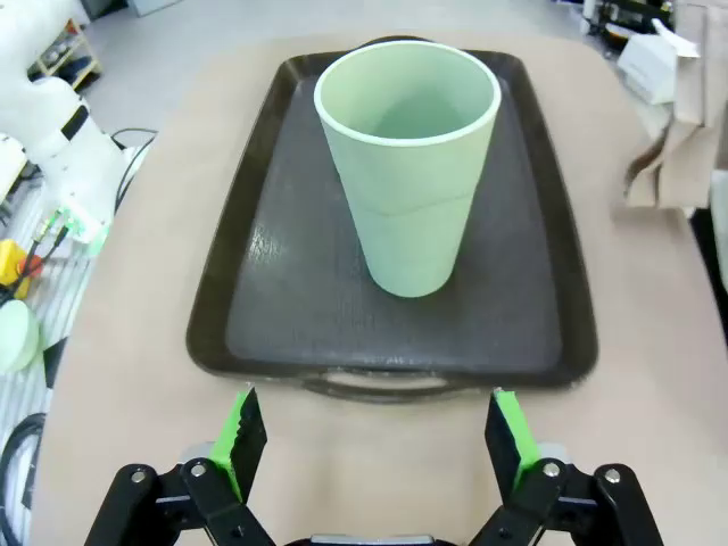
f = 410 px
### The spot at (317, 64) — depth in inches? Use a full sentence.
The z-distance from the camera to the spot at (317, 64) is 17.4 inches.

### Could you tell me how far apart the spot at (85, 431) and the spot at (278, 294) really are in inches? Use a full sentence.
The straight-line distance between the spot at (85, 431) and the spot at (278, 294) is 8.0 inches.

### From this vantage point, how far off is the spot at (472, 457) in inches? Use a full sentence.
The spot at (472, 457) lies at roughly 9.4 inches from the camera.

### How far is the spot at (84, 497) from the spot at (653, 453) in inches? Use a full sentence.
The segment joining the spot at (84, 497) and the spot at (653, 453) has a length of 16.8 inches.

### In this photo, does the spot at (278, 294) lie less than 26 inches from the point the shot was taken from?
Yes.

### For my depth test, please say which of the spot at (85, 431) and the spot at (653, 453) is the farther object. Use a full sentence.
As for the spot at (85, 431) and the spot at (653, 453), the farther away is the spot at (85, 431).

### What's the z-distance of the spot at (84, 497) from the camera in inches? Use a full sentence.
From where the picture was taken, the spot at (84, 497) is about 9.5 inches away.

